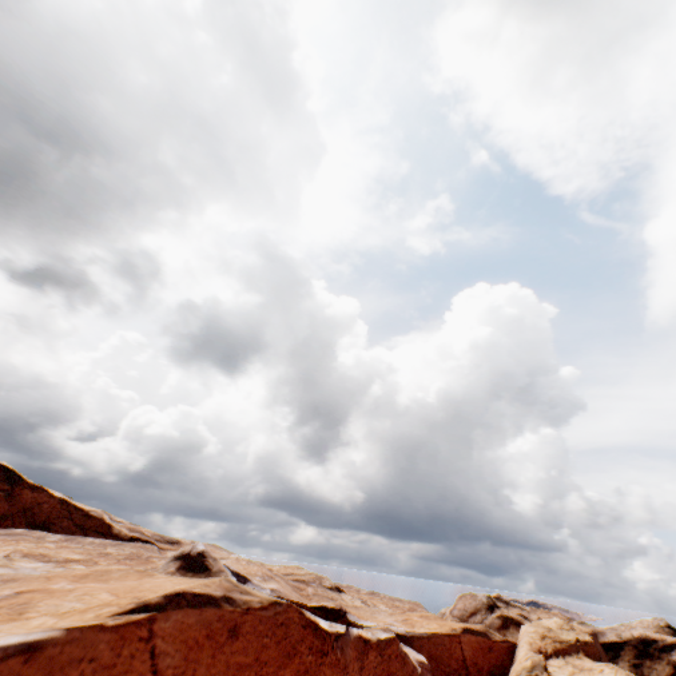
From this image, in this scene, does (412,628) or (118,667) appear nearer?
(118,667)

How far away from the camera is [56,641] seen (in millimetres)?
8261

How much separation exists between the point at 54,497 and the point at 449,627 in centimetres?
4351

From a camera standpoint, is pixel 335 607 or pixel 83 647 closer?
pixel 83 647

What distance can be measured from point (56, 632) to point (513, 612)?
191 feet

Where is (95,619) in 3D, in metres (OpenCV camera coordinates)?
(-5.46, 6.44, 9.31)

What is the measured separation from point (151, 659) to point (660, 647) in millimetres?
48218

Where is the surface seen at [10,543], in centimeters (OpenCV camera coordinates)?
(-2399, 1534, 3081)

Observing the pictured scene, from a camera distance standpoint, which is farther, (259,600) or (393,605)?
(393,605)

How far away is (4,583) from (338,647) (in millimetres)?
11195

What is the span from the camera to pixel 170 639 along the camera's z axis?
389 inches

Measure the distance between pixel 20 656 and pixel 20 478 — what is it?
49684 millimetres

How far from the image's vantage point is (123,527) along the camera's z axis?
175 ft

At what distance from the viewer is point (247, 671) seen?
36.8ft

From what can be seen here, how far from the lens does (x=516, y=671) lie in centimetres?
2904

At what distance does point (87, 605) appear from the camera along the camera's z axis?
10.4m

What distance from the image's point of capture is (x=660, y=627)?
40.9m

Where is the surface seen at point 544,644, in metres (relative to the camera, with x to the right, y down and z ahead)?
(17.03, 25.51, 32.88)

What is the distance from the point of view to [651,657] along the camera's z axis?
36228mm

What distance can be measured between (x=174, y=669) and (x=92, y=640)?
224 centimetres

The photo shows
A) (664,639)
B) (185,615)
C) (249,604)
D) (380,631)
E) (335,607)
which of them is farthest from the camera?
(664,639)

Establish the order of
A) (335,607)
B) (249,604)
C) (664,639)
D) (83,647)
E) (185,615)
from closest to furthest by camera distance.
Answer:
(83,647), (185,615), (249,604), (335,607), (664,639)

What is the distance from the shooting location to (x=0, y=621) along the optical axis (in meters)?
9.33
